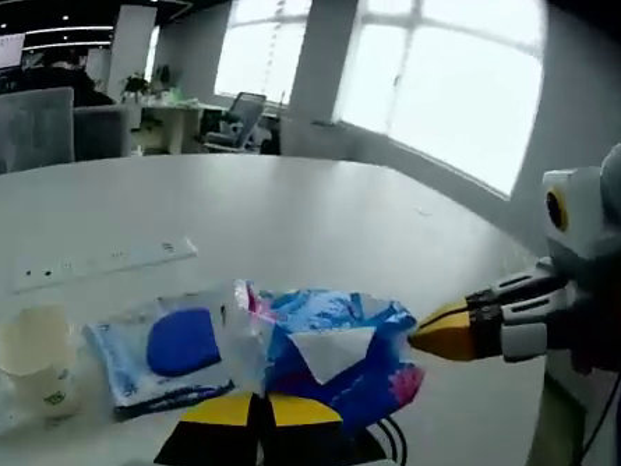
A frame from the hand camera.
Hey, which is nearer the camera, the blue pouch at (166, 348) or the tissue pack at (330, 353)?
the tissue pack

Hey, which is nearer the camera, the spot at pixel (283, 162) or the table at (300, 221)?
the table at (300, 221)

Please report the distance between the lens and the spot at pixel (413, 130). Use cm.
236.6 cm

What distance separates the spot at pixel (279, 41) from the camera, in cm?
327.8 cm

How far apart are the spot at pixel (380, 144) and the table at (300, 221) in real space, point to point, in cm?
221.3 cm

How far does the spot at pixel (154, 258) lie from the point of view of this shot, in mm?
400 mm

